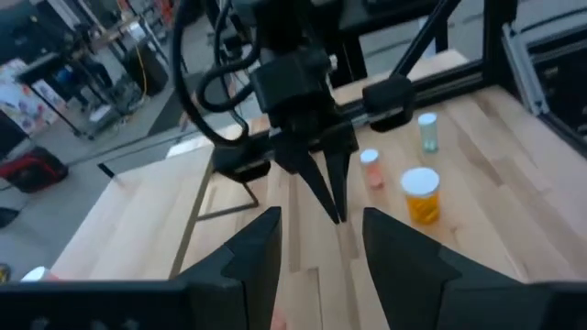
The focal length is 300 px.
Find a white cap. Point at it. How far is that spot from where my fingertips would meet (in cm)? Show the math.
Where the fingertips would meet: at (323, 219), depth ≈ 11.0 cm
White cap: at (420, 179), depth ≈ 36.2 cm
Ahead = object depth − fingertip depth = 36.2 − 11.0 = 25.2 cm
Right of the fingertips ≈ 14.2 cm
Down from the fingertips ≈ -0.5 cm
Distance = √(ahead² + right² + down²) = √(25.2² + 14.2² + (-0.5)²) = 28.9 cm
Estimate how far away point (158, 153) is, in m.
2.64
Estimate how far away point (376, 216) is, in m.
0.10
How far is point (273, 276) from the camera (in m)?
0.09
